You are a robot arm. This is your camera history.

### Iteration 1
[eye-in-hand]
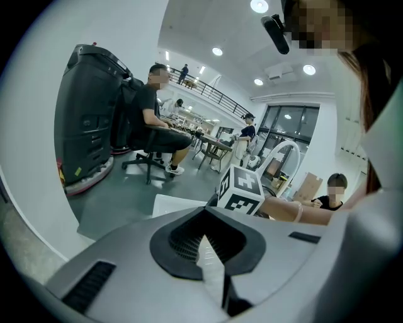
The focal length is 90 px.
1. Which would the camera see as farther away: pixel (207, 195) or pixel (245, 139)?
pixel (245, 139)
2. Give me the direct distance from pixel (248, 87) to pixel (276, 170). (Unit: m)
5.06 m
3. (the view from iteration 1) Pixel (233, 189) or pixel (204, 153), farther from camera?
pixel (204, 153)

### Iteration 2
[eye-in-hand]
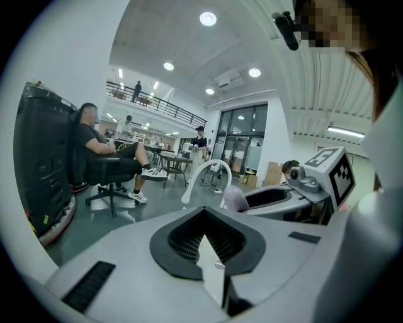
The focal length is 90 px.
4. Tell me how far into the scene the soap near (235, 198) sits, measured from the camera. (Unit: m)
0.12 m
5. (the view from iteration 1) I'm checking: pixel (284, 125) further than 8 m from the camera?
no
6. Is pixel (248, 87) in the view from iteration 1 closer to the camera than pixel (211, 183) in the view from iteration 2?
no
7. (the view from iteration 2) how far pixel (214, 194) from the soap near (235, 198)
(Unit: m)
2.16 m
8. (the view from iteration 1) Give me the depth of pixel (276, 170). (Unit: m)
3.95 m
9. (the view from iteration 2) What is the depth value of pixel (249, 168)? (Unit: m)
4.61 m
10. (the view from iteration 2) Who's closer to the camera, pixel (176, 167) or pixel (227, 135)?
pixel (176, 167)
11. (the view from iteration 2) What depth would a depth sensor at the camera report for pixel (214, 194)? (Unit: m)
2.14 m
